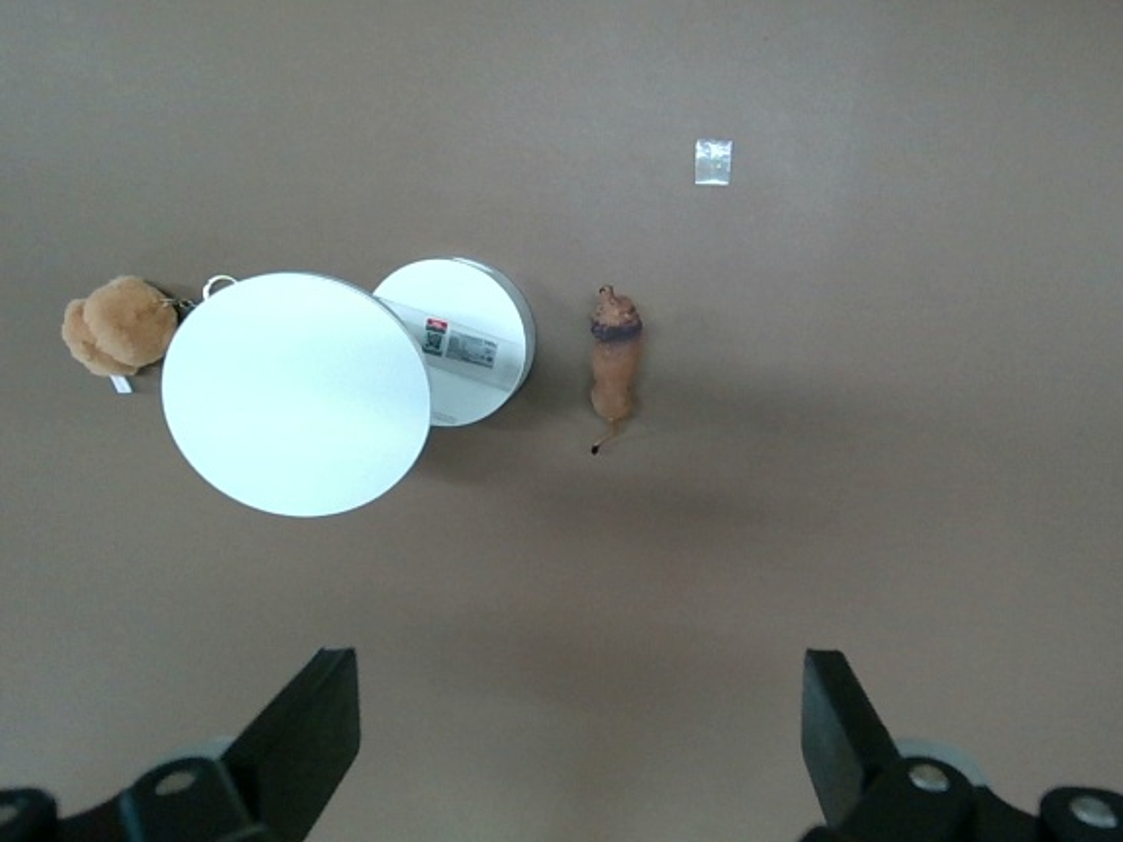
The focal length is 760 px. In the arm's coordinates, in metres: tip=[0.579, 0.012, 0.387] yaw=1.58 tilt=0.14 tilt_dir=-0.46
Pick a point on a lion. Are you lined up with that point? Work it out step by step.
Lion: at (618, 362)
Spot straight below the gripper: (651, 350)
Error right in the image ≈ -0.021 m
Error up in the image ≈ 0.000 m
Image right, in the arm's axes = (cos(yaw), sin(yaw)) = (cos(1.58), sin(1.58)) = (-0.009, 1.000)
Image up, in the arm's axes = (-sin(yaw), cos(yaw)) = (-1.000, -0.009)
Move = error right × image right + error up × image up = -0.021 × (-0.009, 1.000) + 0.000 × (-1.000, -0.009) = (0.000, -0.021) m
Goal = tip + move = (0.579, 0.012) + (0.000, -0.021) = (0.579, -0.009) m
Distance to move = √(0.000² + (-0.021)²) = 0.021 m
Lined up (within 0.02 m)? 0.021 ≥ 0.02, so no
